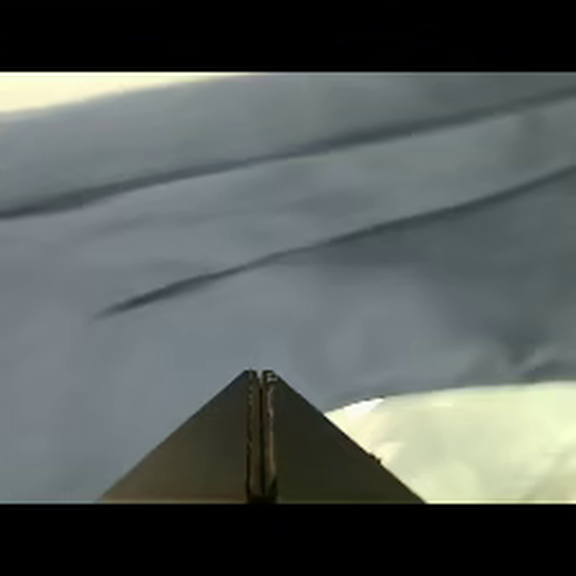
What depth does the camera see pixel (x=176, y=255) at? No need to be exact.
0.26 metres.
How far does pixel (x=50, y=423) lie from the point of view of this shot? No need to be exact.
0.24 metres.
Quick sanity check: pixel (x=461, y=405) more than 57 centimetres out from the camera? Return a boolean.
False
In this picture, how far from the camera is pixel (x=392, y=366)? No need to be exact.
0.34 metres.
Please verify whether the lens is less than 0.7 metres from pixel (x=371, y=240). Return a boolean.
True
